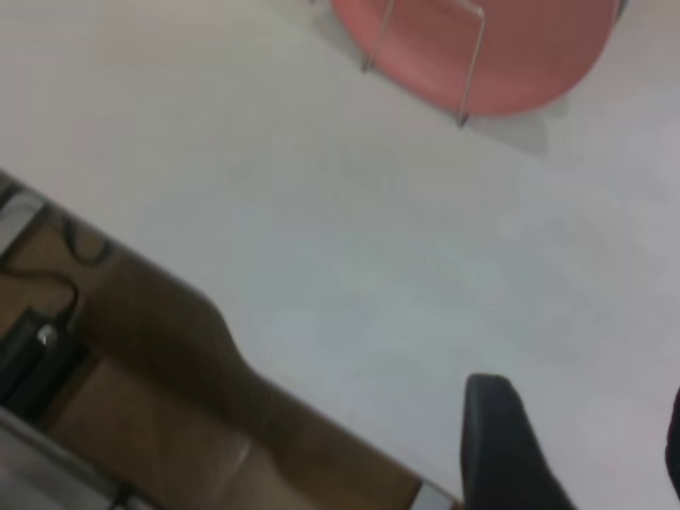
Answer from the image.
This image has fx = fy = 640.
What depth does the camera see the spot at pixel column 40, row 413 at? ~1.118 m.
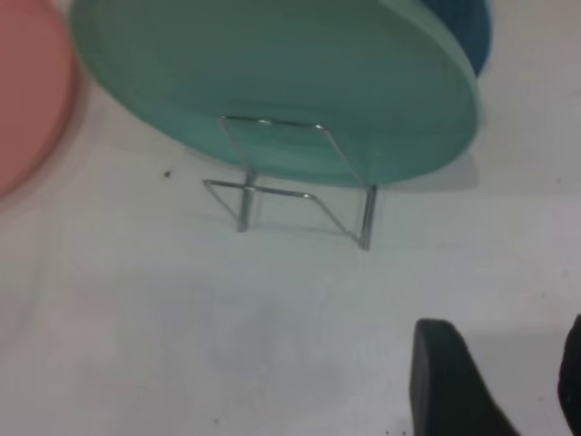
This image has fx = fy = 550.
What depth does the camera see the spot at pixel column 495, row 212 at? ~0.337 m.
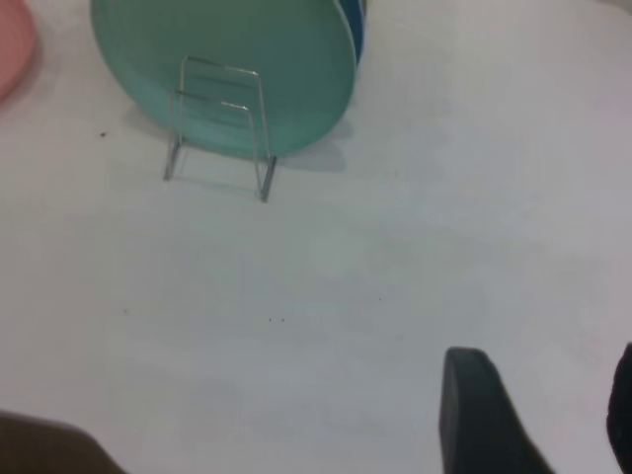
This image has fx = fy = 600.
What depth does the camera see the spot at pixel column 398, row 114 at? ~0.572 m.
